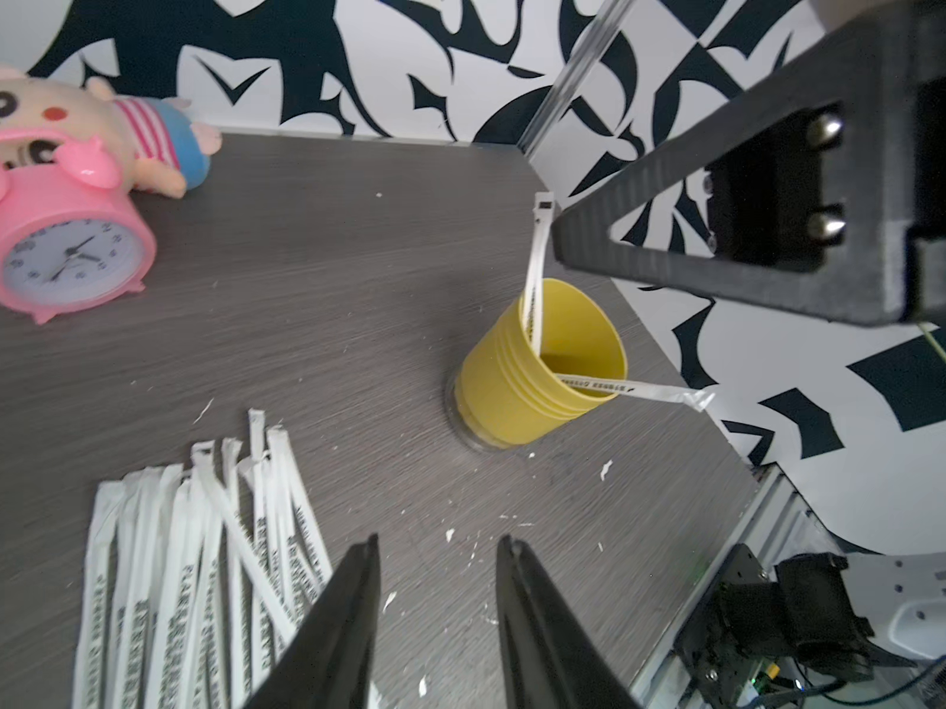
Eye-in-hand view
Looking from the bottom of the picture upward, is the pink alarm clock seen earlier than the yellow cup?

No.

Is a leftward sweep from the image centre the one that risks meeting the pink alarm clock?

Yes.

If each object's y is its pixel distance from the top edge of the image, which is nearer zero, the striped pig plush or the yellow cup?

The striped pig plush.

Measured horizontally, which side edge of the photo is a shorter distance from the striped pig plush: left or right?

Left.

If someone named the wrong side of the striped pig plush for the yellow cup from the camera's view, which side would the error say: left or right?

Left.

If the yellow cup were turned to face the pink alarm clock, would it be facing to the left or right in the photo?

Left.

